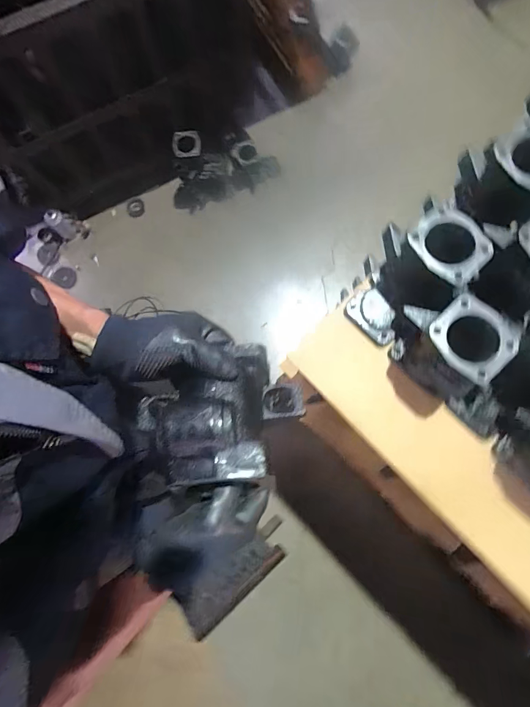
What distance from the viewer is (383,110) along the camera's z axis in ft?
5.539

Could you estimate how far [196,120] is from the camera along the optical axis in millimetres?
1664

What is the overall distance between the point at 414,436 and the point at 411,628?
1029mm

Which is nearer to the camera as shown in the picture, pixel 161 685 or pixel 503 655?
pixel 503 655

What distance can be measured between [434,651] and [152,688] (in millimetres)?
938

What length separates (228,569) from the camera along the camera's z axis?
95.7 cm

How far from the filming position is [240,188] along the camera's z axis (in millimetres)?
1494

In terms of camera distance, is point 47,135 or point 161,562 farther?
point 47,135

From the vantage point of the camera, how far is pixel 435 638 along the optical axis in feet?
3.873

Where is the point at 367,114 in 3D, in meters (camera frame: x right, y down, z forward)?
(0.480, -1.119, 1.688)

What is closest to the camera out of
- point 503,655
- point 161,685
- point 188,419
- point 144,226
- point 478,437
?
point 188,419

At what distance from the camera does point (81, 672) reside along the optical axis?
1.003 ft

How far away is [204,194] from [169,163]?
0.249m

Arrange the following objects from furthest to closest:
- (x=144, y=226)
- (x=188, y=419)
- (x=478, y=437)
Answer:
(x=144, y=226) > (x=478, y=437) > (x=188, y=419)

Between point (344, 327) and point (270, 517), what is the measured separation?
0.894 m

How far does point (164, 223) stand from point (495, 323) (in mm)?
1382

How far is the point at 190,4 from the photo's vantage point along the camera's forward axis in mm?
976

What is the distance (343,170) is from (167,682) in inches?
88.63

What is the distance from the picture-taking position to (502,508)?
55.9 centimetres

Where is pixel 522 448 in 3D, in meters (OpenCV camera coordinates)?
(0.399, 0.146, 0.557)

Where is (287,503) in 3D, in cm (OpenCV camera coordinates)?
(8.3, 54.6, 131.1)

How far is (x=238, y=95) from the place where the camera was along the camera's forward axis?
1569mm

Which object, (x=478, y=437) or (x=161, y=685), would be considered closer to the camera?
(x=478, y=437)
